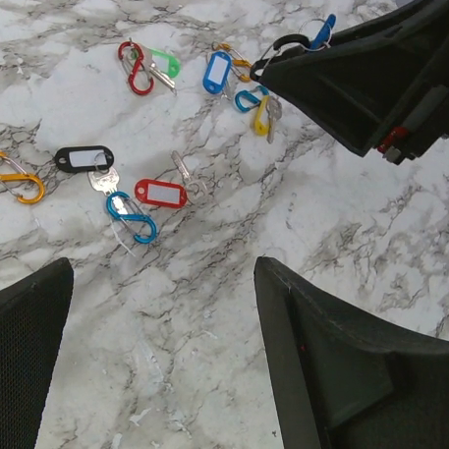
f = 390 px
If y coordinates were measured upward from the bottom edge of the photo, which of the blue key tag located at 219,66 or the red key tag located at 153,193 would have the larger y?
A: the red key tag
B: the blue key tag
B: the blue key tag
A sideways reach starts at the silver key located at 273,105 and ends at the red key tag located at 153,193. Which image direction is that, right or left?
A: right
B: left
B: left
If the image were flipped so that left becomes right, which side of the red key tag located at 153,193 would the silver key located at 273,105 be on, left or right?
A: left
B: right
A: left
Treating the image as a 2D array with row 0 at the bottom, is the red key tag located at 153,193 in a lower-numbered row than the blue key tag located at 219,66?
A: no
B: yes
B: yes
